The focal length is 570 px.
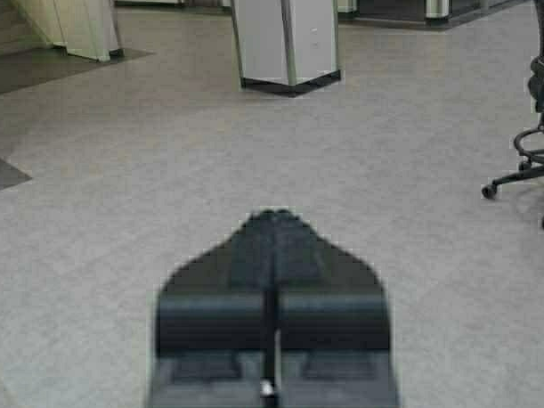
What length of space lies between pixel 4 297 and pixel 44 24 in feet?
19.930

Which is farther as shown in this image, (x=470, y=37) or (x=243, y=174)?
(x=470, y=37)

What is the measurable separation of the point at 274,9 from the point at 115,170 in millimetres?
1759

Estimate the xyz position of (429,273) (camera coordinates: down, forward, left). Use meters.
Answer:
(0.266, 2.172, -0.596)

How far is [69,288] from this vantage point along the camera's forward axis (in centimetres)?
237.7

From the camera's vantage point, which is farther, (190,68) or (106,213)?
(190,68)

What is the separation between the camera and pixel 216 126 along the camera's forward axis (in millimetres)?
4000

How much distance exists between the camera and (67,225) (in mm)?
2891

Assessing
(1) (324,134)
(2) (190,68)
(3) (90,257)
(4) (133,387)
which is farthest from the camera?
(2) (190,68)

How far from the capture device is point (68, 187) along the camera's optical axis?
10.904 ft

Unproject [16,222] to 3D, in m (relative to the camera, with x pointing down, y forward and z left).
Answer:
(0.093, 2.991, 1.298)

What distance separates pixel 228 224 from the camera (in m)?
2.698

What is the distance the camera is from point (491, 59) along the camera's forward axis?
4933 millimetres

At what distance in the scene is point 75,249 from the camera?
2.656m

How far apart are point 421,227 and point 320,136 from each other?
1.313 metres

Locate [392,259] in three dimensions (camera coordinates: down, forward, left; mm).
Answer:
(222, 2290, -478)

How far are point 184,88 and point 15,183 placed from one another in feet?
6.421

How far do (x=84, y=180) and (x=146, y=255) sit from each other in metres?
1.077

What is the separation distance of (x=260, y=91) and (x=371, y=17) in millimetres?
3097

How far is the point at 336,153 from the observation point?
333.7 centimetres

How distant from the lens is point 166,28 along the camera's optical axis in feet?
26.889

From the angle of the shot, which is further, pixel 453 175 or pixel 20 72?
pixel 20 72

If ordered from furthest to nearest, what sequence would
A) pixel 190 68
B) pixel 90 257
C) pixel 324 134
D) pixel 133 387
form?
1. pixel 190 68
2. pixel 324 134
3. pixel 90 257
4. pixel 133 387
